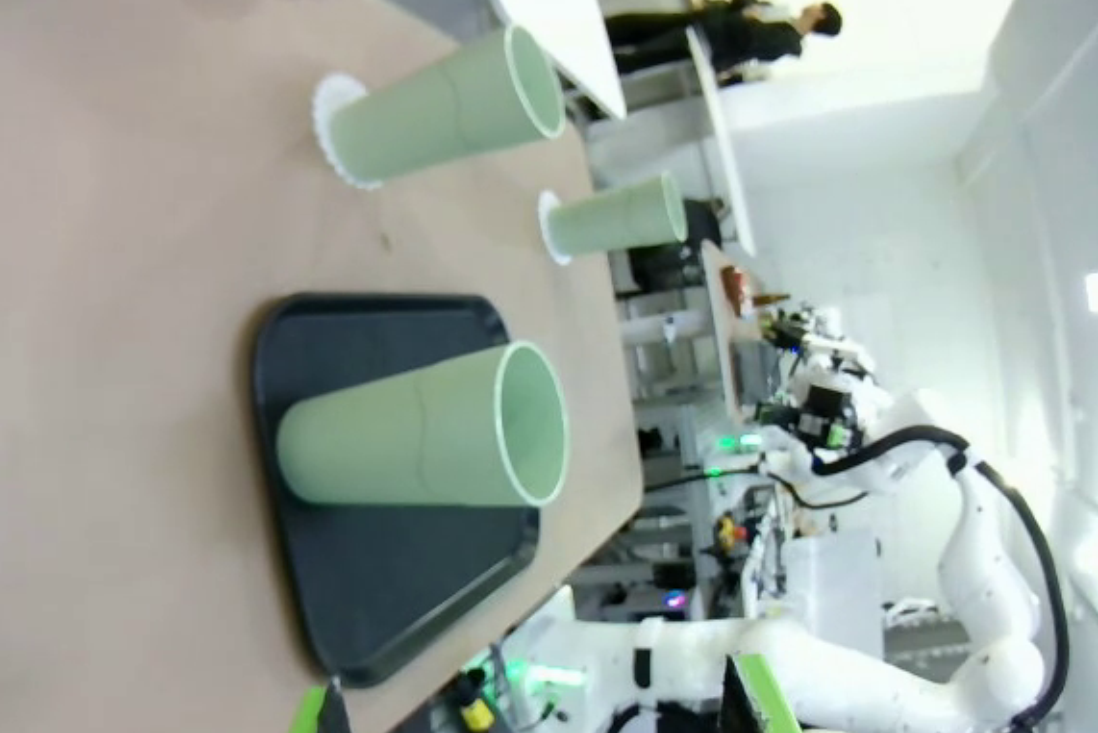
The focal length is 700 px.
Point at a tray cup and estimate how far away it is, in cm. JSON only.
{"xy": [424, 454], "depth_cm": 35.1}
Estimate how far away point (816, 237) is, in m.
4.129
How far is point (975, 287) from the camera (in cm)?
382.7
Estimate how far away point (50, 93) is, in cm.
28.2
